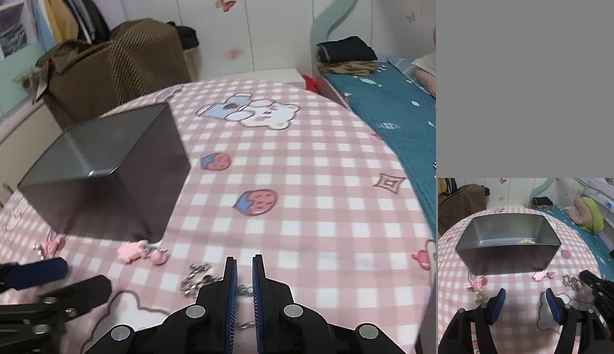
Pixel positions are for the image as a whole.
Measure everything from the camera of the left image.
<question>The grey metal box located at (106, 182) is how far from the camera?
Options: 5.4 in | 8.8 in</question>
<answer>5.4 in</answer>
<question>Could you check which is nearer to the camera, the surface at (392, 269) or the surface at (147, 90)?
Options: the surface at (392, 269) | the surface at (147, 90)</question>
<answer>the surface at (392, 269)</answer>
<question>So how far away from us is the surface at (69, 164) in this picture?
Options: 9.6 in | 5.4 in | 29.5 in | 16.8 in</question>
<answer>9.6 in</answer>
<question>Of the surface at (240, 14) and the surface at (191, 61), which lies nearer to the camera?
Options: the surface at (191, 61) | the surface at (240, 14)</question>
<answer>the surface at (240, 14)</answer>
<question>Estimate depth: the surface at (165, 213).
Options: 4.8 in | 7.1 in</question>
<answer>7.1 in</answer>
